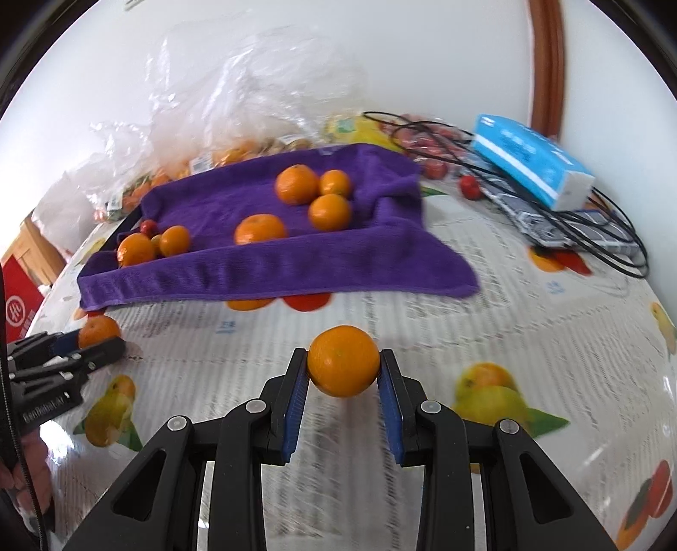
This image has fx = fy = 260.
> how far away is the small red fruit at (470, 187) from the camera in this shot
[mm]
250 millimetres
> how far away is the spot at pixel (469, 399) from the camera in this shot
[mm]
114 millimetres
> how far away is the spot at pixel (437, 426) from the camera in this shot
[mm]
64 millimetres
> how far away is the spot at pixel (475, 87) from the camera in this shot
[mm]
366 millimetres
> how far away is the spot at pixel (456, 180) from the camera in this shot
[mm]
280 millimetres
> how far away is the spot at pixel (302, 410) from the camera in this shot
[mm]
88 millimetres
